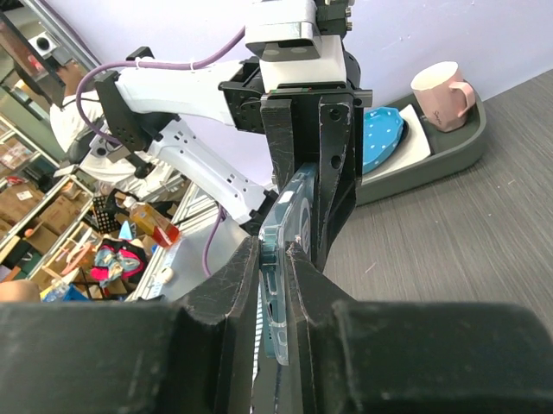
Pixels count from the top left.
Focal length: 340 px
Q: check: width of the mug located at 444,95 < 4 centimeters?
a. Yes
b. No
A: b
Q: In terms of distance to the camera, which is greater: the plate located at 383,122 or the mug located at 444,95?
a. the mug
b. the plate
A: b
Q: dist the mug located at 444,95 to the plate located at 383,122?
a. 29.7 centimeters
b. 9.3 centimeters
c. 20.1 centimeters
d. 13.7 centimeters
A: d
